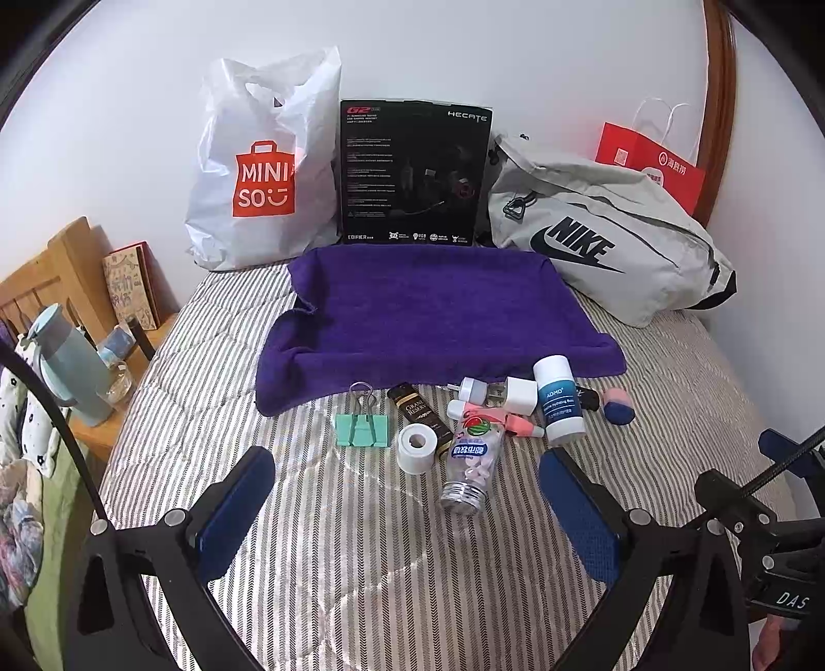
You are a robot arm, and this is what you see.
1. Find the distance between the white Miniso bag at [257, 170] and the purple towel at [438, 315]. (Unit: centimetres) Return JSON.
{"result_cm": 29.6}
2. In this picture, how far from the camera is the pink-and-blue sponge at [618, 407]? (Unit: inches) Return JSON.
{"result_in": 10.4}
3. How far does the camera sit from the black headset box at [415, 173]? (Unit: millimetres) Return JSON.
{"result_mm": 399}
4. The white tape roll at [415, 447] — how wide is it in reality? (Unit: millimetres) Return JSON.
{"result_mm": 28}
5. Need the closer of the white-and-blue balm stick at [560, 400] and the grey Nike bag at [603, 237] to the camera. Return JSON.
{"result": "white-and-blue balm stick"}
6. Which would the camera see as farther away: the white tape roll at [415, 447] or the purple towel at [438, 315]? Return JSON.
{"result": "purple towel"}
